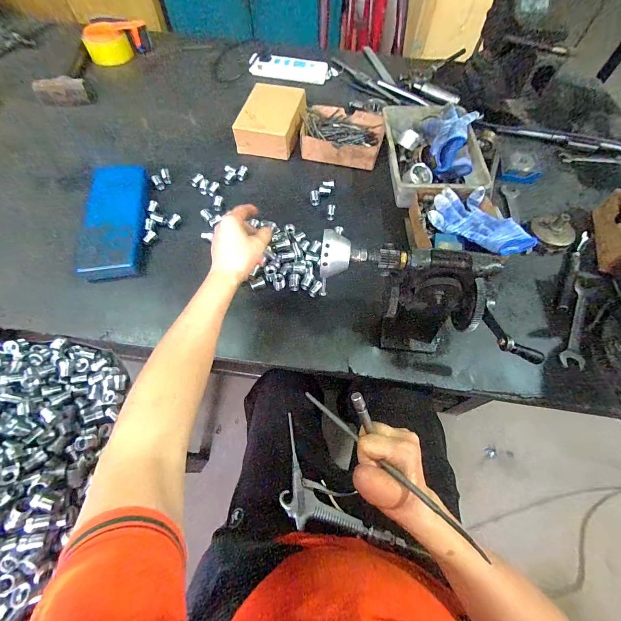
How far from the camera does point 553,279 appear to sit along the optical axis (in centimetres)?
53.5

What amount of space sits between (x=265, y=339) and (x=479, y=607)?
390 mm

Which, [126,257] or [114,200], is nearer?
[126,257]

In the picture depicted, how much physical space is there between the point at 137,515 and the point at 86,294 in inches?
15.71

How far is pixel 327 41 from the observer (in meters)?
1.270

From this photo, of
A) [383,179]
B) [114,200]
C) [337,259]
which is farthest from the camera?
[383,179]

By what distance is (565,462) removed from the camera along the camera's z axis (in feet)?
3.211

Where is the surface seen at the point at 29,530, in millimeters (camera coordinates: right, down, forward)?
(-306, 240, 332)

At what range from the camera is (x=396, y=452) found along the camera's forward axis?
289 mm

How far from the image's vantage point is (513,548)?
88.6cm

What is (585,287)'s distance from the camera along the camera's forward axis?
1.741 ft

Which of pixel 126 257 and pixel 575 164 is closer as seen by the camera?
pixel 126 257

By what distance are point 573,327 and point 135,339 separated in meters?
0.695

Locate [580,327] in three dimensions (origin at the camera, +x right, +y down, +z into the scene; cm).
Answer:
(43.8, 2.8, 49.4)

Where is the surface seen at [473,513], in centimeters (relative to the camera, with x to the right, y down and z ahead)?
(49.8, 62.1, 93.4)

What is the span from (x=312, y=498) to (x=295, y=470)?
4.8 cm

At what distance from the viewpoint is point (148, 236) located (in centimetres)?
53.8

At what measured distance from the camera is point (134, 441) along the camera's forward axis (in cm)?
22.8

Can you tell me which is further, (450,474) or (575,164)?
(575,164)

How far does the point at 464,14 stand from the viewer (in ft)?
5.024

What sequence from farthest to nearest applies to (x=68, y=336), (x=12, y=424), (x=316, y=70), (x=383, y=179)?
(x=316, y=70), (x=383, y=179), (x=68, y=336), (x=12, y=424)

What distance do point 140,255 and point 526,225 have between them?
0.700 metres
